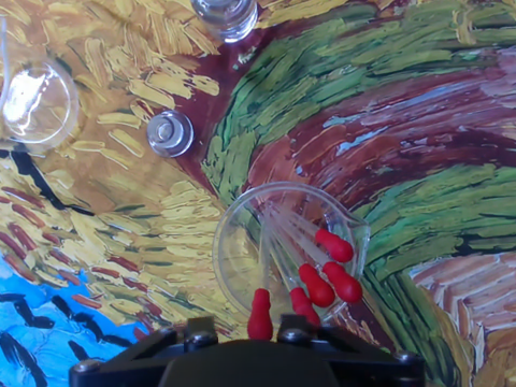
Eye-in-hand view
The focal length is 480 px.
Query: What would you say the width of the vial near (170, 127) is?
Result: ~0.04m.
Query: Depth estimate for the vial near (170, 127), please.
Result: ~0.39m.
